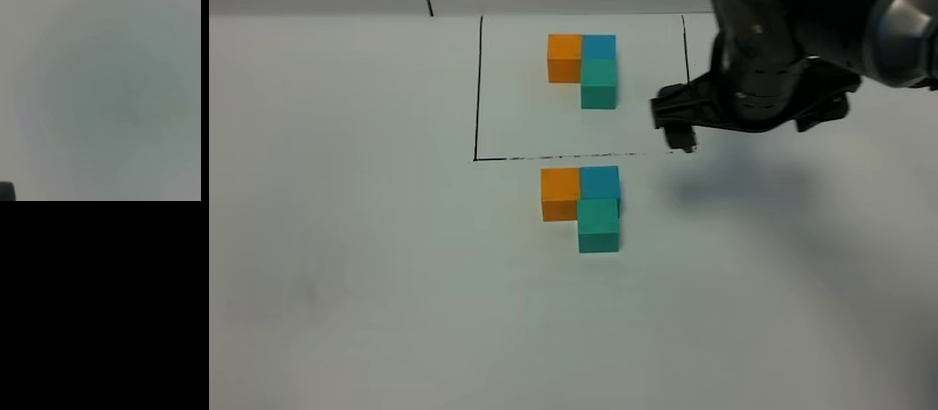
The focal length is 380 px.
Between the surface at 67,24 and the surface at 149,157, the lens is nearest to the surface at 149,157.
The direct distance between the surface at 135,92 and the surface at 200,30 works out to 5 inches.
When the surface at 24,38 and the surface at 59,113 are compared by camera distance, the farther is the surface at 24,38.
